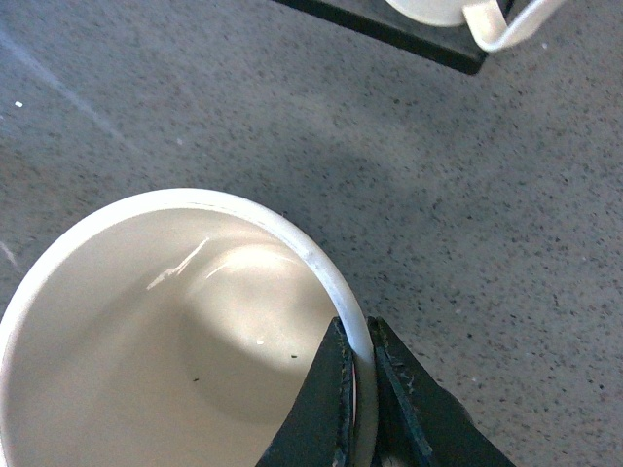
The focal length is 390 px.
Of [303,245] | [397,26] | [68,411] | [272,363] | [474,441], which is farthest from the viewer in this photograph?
[397,26]

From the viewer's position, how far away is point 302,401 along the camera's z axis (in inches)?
2.70

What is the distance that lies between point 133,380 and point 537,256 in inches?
8.20

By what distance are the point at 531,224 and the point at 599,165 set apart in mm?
55

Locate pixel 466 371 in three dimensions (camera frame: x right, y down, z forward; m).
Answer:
(0.082, 0.070, 0.204)

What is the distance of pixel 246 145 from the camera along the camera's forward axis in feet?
0.804

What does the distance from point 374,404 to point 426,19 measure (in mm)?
190

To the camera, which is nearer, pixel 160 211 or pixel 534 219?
pixel 160 211

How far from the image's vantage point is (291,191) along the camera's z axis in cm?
23.6

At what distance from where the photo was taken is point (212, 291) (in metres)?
0.160

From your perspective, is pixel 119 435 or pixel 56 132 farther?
pixel 56 132

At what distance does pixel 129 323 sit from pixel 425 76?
0.724 ft

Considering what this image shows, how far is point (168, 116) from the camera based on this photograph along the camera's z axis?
255mm

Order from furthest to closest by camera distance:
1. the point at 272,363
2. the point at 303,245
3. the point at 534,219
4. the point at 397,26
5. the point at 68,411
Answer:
1. the point at 397,26
2. the point at 534,219
3. the point at 272,363
4. the point at 68,411
5. the point at 303,245

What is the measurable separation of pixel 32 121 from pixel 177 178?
11.8 centimetres

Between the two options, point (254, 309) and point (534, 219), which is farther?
point (534, 219)

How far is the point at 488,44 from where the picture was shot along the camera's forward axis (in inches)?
7.21

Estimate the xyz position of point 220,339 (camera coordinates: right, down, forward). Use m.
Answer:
(-0.038, 0.041, 0.159)

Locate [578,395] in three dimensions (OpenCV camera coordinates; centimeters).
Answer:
(13.7, 8.1, 19.7)

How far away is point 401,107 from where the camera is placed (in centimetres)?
24.2

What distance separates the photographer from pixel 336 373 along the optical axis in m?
0.075

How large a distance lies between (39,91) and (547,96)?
0.339 metres

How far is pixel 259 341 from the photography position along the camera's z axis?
159mm
